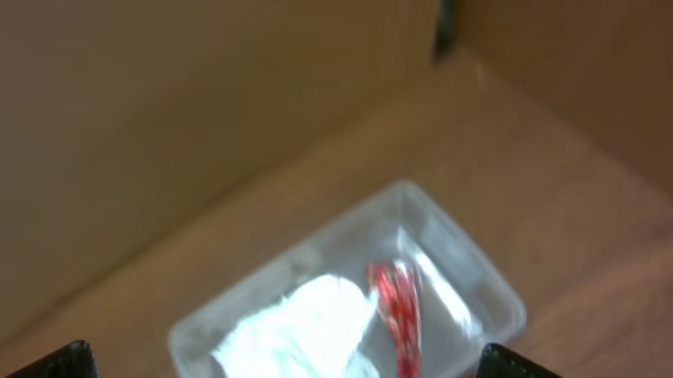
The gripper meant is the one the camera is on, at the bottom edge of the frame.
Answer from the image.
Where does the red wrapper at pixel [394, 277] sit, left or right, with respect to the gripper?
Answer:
right
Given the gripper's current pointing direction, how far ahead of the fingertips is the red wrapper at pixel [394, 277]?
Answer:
333 millimetres
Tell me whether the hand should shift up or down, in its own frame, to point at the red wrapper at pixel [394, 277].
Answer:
down
